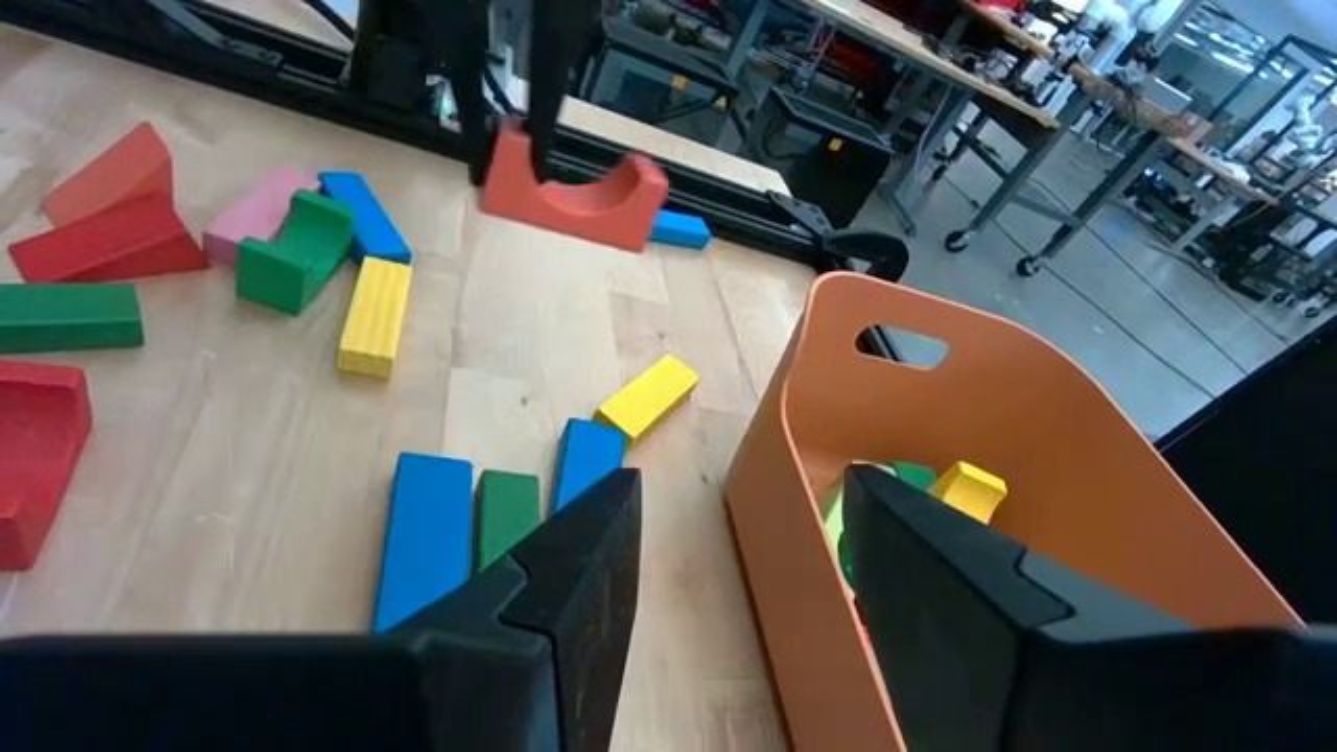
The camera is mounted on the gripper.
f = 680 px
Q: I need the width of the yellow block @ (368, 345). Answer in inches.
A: 0.9
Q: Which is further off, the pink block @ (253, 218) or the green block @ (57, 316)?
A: pink block
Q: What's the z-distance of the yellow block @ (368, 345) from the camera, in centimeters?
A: 30.1
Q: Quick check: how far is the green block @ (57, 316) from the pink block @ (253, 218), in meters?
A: 0.098
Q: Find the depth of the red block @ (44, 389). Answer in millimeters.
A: 216
